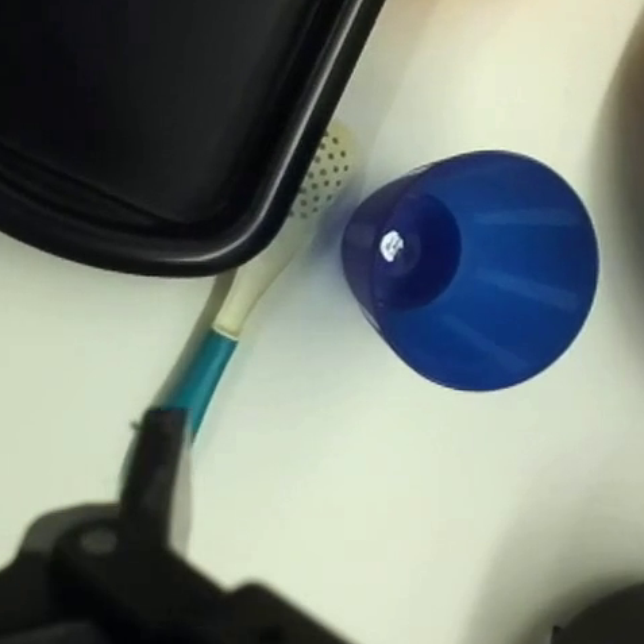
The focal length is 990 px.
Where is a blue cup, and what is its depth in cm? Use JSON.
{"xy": [470, 254], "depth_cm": 39.1}
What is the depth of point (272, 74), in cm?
37.5
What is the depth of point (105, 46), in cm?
35.9
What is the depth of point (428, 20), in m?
0.39
